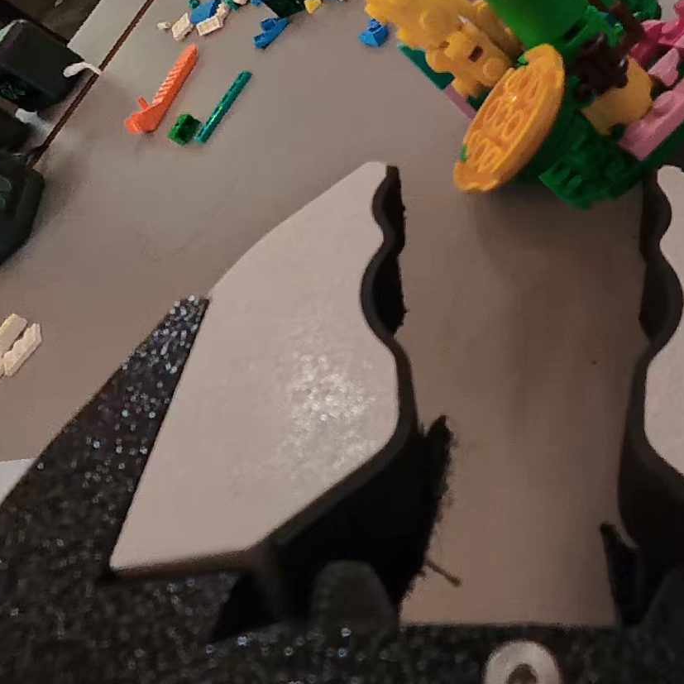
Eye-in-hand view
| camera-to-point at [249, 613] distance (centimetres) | 7.3 |
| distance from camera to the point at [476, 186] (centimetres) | 12.1 |
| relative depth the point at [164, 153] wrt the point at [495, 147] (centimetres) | 30.4 |
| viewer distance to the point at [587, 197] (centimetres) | 13.4 |
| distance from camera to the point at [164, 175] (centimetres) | 40.3 |
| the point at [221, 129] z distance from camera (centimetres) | 37.8 |
